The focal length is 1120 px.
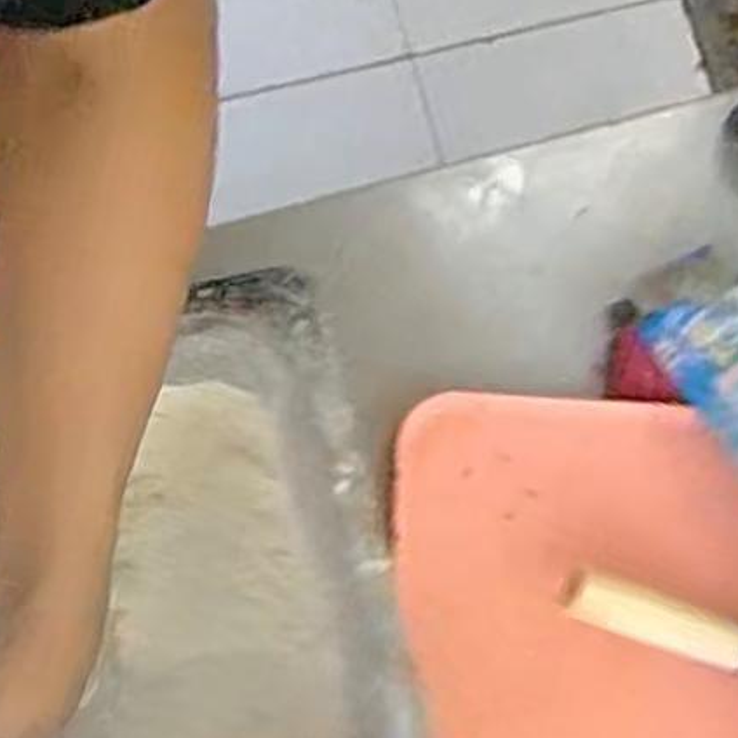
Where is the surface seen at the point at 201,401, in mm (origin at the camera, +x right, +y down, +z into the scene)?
(-87, 17, 575)

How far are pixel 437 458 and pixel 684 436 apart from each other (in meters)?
0.13

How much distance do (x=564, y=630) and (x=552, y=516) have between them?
3.07 inches

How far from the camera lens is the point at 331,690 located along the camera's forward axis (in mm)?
565

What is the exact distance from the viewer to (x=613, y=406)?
0.60 m

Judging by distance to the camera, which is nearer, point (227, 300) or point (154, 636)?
point (227, 300)

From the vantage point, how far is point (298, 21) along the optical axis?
1.38 metres

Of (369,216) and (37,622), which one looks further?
(369,216)

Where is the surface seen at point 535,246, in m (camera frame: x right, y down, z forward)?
(0.095, -0.070, 0.643)

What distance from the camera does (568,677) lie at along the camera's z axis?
62.1cm

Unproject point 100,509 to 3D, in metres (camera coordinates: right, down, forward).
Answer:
(-0.091, 0.047, 0.374)

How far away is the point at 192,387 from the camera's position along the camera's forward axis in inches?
22.51

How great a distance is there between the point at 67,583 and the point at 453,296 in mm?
324

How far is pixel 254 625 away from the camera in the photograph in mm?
582

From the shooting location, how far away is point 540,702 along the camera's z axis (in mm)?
617

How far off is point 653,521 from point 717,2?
1029 mm

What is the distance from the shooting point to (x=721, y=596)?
580 millimetres

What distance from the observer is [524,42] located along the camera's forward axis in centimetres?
140.4

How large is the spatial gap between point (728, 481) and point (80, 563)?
0.35m

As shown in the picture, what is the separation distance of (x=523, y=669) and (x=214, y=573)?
0.18m

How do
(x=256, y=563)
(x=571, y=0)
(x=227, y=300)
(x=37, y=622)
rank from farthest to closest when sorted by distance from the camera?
(x=571, y=0) > (x=256, y=563) > (x=227, y=300) > (x=37, y=622)

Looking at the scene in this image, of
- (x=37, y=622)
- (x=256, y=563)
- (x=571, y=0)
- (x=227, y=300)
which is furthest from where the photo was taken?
(x=571, y=0)

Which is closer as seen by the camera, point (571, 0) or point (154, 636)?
point (154, 636)
